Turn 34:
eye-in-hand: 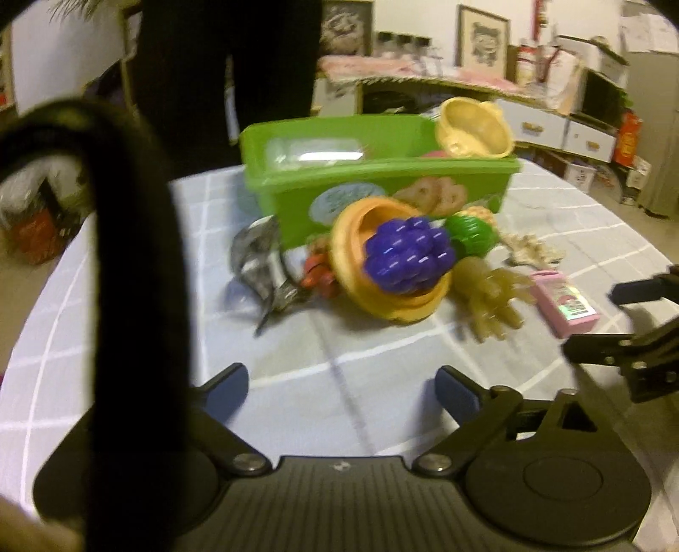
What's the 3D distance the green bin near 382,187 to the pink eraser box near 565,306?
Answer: about 6.2 inches
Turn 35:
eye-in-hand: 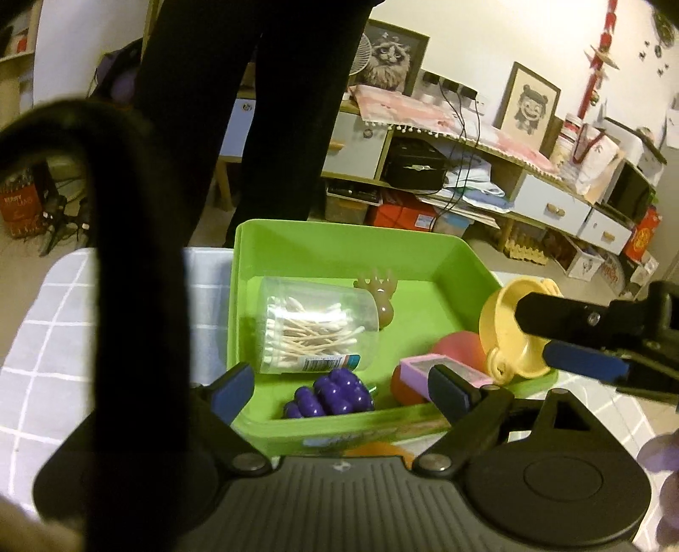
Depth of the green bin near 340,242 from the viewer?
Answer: about 12.4 inches
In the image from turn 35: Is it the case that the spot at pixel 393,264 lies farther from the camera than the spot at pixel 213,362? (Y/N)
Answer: Y
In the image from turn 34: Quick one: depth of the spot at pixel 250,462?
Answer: about 2.4 inches
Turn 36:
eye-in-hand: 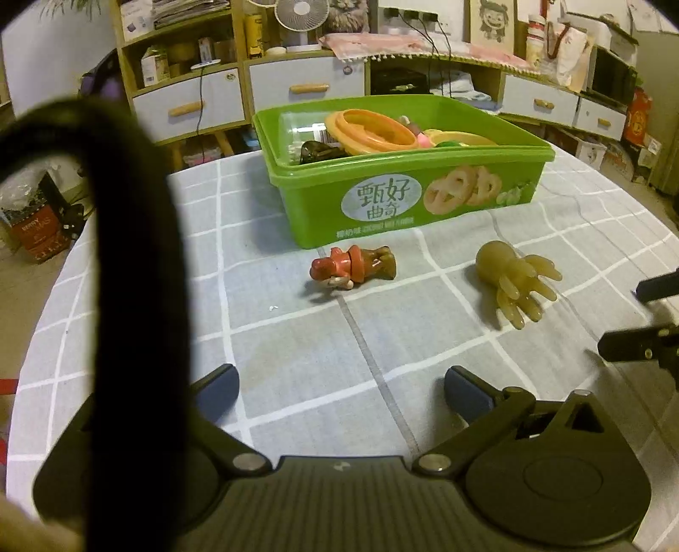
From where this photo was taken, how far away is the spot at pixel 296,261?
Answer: about 8.4 inches
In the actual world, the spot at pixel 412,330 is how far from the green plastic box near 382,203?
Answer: about 3.6 inches
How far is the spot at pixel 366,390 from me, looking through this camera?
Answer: about 5.8 inches
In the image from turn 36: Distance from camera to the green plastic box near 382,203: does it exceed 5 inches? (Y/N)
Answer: Y
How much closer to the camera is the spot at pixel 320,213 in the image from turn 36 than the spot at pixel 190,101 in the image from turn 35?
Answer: 6.0 inches
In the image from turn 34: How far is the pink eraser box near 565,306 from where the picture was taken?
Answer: about 6.8 inches
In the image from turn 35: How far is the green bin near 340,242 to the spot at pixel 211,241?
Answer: about 27.0 inches
